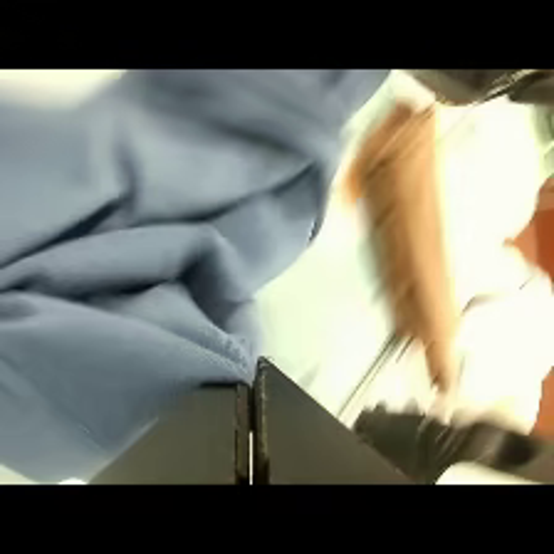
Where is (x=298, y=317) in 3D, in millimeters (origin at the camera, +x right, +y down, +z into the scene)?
(36, 28, 538)

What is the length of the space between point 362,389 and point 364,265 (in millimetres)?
132

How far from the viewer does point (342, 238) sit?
60.9 cm

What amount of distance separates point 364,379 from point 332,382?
63mm

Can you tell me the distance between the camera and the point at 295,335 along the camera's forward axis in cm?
53.5

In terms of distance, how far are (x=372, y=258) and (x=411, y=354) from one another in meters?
0.14

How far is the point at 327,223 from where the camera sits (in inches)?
23.05

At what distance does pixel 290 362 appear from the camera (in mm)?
527

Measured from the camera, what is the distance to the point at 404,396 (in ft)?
2.31

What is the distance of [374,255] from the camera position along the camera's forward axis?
660 millimetres

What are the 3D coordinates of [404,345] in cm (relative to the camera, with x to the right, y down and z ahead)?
(17.3, 6.9, 70.5)

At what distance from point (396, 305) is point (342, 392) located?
0.460 feet

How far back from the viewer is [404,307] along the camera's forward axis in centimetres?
67.9

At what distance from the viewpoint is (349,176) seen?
61.4cm

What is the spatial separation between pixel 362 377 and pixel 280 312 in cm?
16.1

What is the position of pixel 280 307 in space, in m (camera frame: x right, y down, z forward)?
(0.020, 0.019, 0.518)

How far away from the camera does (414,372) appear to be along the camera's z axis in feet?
2.38
